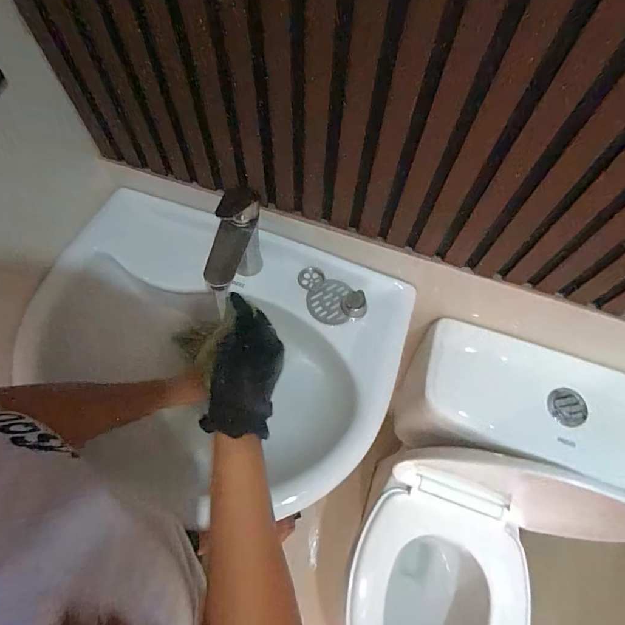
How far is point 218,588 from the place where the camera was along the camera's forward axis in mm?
287

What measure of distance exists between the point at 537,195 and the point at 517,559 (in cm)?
73.0

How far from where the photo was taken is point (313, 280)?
0.578 metres

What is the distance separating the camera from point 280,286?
0.576 meters

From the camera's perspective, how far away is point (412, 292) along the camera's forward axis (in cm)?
55.5

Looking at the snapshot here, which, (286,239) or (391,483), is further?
(391,483)

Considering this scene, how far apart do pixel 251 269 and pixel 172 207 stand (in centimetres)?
15.7

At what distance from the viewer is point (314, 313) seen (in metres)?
0.556

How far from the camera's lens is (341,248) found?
0.556 metres

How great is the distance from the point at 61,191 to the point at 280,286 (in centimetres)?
33.6

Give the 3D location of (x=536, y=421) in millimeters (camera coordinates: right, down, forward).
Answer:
(322, 157, 562)

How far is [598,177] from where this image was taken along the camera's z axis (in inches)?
13.74

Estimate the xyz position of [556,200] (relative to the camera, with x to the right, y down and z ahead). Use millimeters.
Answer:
(240, -111, 382)

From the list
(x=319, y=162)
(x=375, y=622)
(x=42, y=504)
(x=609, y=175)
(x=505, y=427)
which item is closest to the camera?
(x=42, y=504)

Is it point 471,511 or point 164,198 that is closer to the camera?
point 164,198

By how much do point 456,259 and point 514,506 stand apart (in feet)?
1.906

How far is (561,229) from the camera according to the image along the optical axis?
1.345ft

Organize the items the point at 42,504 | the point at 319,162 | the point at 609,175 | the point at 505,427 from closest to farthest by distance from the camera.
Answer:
the point at 42,504 → the point at 609,175 → the point at 319,162 → the point at 505,427

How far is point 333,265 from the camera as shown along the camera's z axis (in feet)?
1.890

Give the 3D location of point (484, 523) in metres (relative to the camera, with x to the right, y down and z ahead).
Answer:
(0.348, 0.426, 0.788)

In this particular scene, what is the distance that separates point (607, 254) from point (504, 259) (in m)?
0.099

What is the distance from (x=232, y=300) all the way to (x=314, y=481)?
253mm

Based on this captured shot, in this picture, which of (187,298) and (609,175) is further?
(187,298)
